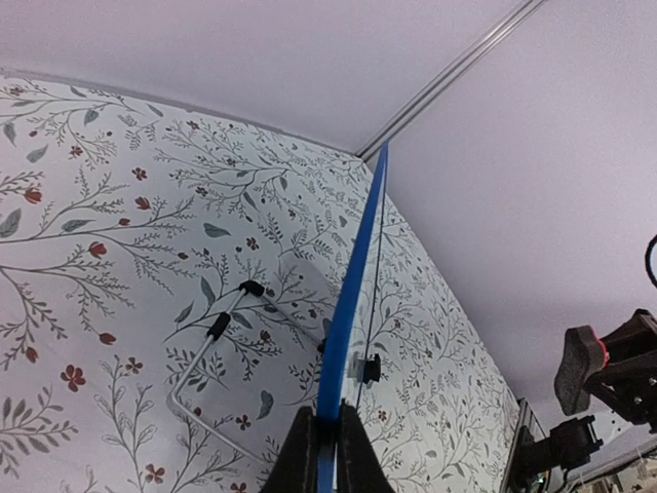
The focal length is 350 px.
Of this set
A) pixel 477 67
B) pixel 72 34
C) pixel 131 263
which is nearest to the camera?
pixel 131 263

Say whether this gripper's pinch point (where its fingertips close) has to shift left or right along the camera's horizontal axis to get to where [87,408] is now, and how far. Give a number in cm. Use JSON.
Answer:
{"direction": "left", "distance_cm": 14.8}

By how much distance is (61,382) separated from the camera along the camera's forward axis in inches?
6.39

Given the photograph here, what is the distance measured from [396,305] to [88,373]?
0.43m

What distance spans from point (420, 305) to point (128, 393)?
48.2cm

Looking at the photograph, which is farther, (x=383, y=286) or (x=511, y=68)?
(x=511, y=68)

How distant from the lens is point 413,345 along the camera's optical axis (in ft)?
1.57

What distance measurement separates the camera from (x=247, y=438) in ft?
0.76

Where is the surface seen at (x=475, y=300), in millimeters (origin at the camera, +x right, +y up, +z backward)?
(345, -134, -745)

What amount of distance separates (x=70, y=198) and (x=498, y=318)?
2.611 ft

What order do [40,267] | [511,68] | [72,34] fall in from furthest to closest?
[511,68] → [72,34] → [40,267]

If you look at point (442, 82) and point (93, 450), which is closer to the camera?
point (93, 450)

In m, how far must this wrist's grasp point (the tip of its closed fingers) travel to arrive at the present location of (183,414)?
0.17

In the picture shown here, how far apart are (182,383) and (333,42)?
0.53 m

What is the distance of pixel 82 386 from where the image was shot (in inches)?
6.77

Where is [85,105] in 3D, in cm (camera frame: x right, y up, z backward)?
(-26.6, 15.2, -30.7)

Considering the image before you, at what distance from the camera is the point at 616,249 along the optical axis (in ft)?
1.82

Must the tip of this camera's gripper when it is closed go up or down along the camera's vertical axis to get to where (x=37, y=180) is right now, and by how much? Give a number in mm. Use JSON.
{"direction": "up", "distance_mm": 103}

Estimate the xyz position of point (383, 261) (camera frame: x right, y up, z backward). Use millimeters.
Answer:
(97, -32, -576)

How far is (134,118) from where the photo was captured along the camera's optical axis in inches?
13.96

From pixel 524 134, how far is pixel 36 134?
84.4 centimetres

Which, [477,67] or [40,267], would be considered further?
[477,67]

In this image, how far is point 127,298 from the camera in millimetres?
234

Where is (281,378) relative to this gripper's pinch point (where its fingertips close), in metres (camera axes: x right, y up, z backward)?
(-0.039, -0.069, -0.199)

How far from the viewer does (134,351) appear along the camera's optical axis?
0.21 metres

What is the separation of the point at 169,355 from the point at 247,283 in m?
0.12

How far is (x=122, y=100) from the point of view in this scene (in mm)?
356
